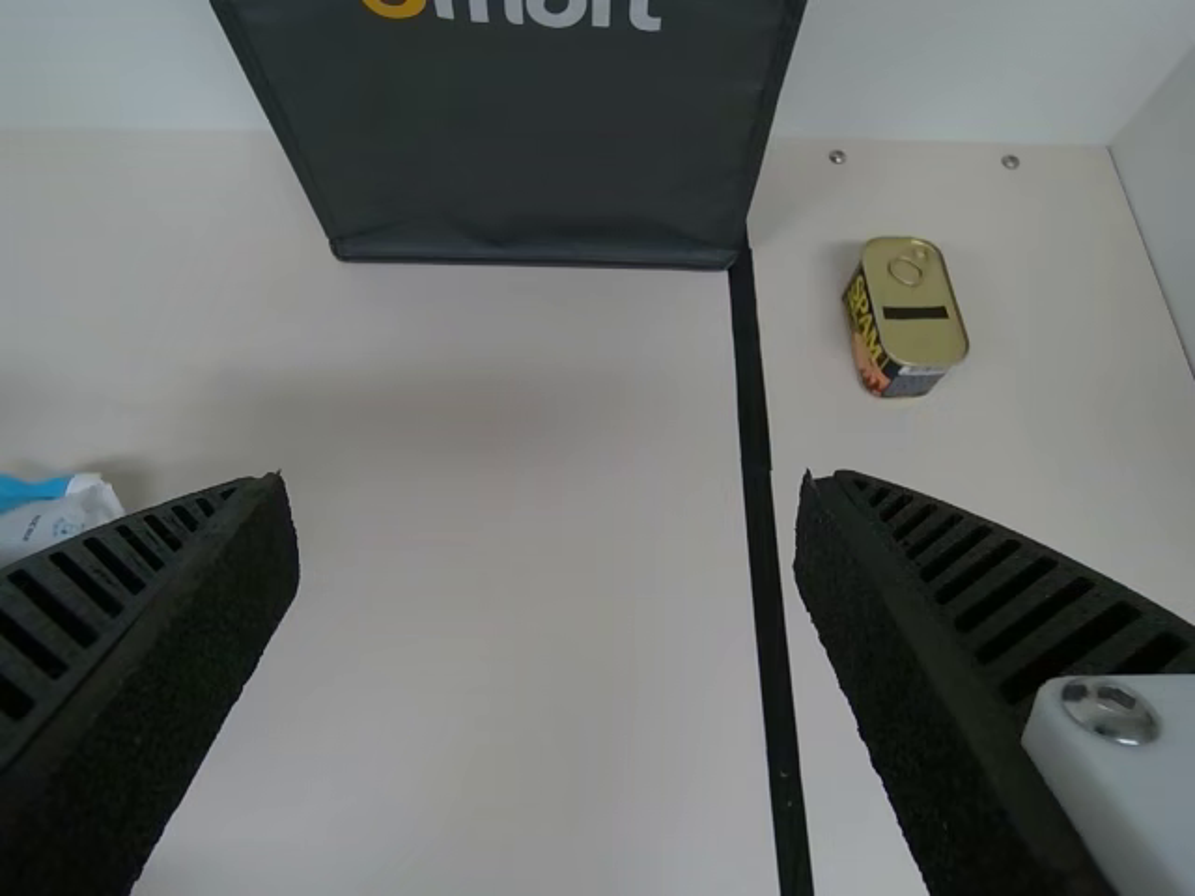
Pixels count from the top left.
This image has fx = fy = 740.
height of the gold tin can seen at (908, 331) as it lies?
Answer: 4.6 cm
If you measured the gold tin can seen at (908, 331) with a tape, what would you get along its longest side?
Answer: 10.7 cm
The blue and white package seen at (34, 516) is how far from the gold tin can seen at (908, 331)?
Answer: 52.1 cm
